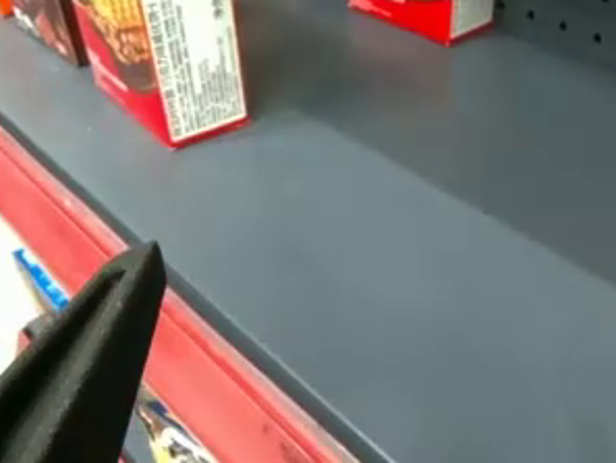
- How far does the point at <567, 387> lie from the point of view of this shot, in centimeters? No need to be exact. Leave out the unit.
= 26
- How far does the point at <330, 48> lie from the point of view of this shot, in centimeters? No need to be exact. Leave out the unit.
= 48
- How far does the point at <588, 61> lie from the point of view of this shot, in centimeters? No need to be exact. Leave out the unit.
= 44
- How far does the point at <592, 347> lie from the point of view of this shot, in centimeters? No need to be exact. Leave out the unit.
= 27
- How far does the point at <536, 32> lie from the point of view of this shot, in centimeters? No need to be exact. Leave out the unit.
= 46
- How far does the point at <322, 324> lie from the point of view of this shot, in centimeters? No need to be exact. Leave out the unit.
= 29
